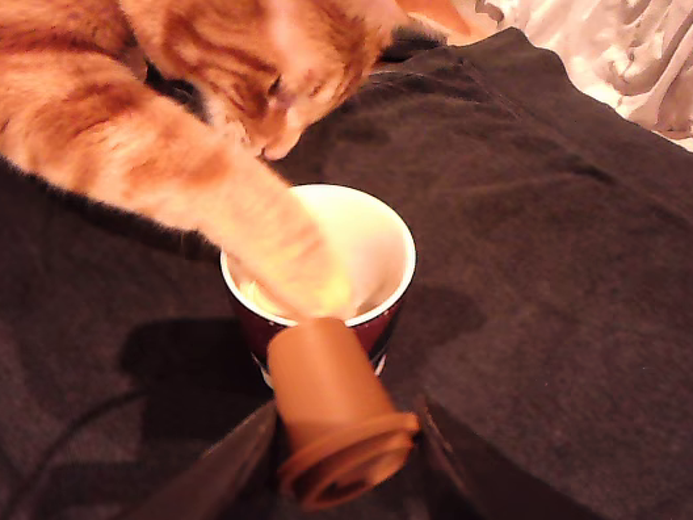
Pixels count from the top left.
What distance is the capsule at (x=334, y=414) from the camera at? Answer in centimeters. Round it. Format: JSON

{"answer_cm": 11}

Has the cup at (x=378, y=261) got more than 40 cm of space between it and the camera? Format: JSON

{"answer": false}

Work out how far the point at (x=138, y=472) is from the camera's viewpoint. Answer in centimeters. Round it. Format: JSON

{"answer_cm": 26}

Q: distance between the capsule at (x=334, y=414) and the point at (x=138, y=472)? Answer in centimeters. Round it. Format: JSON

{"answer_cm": 18}

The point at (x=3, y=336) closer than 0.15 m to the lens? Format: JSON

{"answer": false}

